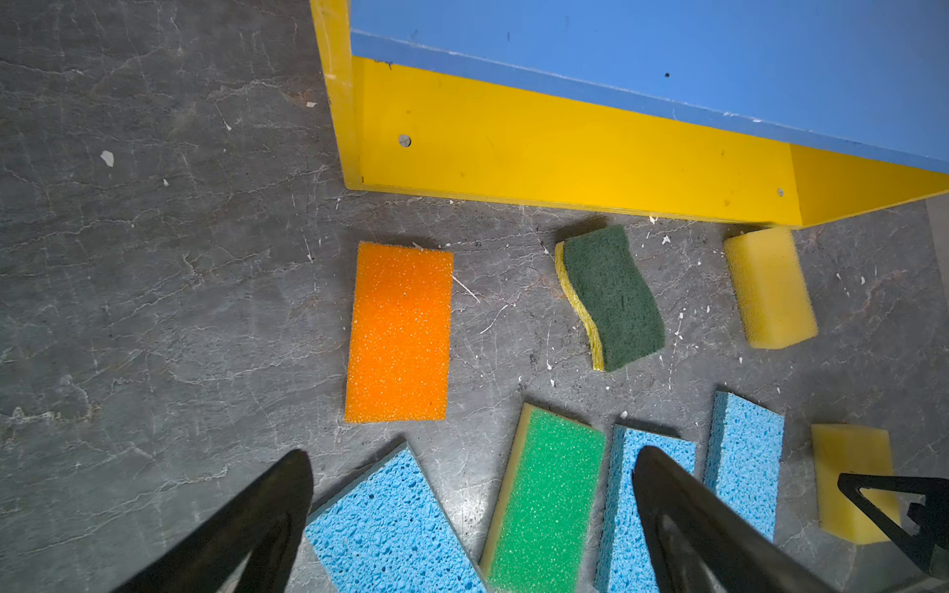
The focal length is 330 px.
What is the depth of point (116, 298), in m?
0.208
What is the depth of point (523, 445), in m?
0.251
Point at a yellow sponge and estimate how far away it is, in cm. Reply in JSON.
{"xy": [772, 297], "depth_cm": 33.2}
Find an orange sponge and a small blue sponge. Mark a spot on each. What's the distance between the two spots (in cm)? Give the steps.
Orange sponge: pixel (397, 388), depth ≈ 22.7 cm
Small blue sponge: pixel (624, 567), depth ≈ 26.0 cm
Offset in the image plane ≈ 22.1 cm
Depth offset = 26.0 - 22.7 = 3.3 cm
Straight-line distance = sqrt(offset in the image plane^2 + depth offset^2) = sqrt(22.1^2 + 3.3^2) = 22.3 cm
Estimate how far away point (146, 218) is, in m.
0.218
